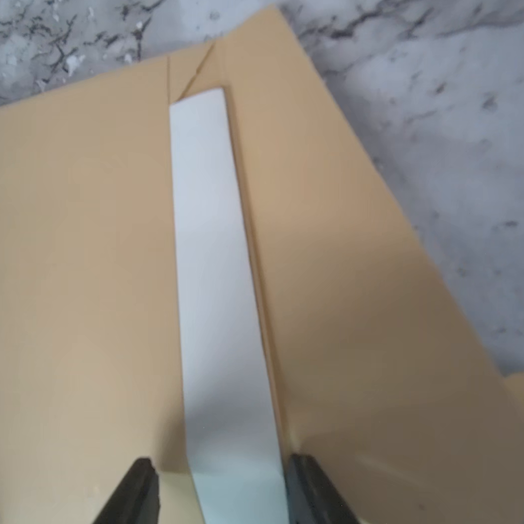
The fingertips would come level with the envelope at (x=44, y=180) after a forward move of 0.047 metres.
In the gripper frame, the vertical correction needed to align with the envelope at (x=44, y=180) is 0.069 metres up.
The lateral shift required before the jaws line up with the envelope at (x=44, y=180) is 0.055 metres left.
